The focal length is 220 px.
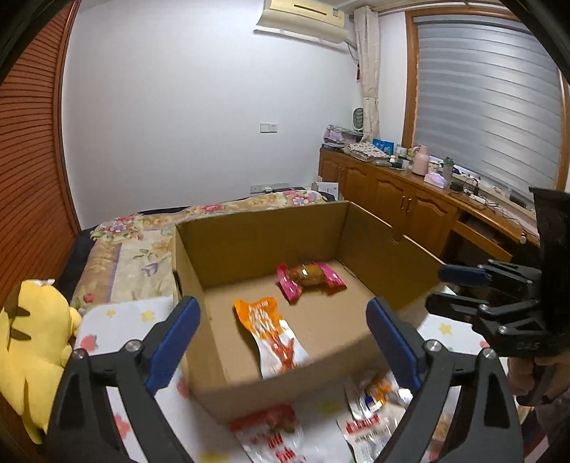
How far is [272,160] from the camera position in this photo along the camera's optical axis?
2.107 m

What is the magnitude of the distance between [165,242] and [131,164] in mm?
1147

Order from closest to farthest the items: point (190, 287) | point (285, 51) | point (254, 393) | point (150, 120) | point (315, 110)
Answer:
point (254, 393)
point (190, 287)
point (150, 120)
point (285, 51)
point (315, 110)

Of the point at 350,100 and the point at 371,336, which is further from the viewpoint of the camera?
the point at 350,100

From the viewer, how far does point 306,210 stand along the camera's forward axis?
1.196ft

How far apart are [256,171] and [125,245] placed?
1.487 m

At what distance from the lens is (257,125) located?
187.2 centimetres

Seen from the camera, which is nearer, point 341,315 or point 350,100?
point 341,315

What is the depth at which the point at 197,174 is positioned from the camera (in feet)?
6.082

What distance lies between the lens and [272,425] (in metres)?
0.156

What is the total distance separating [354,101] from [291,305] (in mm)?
2481

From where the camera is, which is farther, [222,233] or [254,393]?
[222,233]

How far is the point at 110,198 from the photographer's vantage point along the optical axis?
60.91 inches

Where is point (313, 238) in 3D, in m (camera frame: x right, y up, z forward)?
(0.050, -0.013, 0.396)

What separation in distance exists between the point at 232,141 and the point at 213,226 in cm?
177.7

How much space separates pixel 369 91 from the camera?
1710 millimetres

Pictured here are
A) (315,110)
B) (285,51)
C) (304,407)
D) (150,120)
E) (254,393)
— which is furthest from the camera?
(315,110)

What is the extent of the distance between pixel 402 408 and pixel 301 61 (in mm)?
2391

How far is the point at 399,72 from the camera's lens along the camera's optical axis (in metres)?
1.459

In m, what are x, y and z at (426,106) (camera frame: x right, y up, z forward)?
(1.228, 1.094, 1.417)

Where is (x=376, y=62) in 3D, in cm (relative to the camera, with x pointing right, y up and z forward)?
(87.8, 163.1, 154.2)

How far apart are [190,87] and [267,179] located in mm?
1171

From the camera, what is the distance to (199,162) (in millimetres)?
1811
